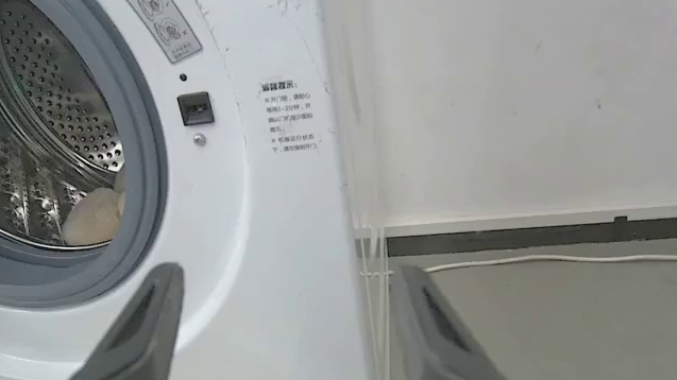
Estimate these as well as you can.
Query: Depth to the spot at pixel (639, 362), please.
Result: 0.713 m
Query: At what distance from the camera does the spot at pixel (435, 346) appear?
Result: 0.089 m
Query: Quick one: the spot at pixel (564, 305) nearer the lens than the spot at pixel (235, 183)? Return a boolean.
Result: false
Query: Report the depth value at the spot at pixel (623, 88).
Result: 0.835 m
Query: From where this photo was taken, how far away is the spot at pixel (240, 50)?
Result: 0.319 m
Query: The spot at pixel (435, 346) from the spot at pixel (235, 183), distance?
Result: 0.303 m
